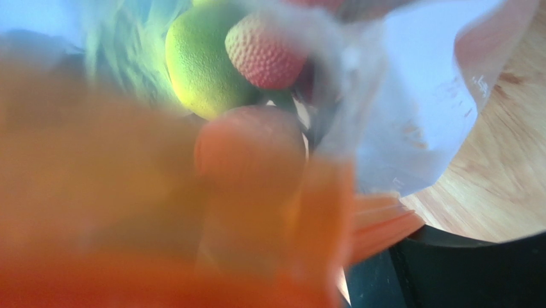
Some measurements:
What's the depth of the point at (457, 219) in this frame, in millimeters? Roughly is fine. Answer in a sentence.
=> It's 180mm away.
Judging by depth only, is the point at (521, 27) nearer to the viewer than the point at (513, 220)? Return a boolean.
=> True
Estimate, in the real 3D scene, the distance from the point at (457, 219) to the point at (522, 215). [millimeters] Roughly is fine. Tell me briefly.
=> Somewhere around 32mm.
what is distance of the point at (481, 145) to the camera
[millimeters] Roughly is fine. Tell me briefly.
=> 162mm.
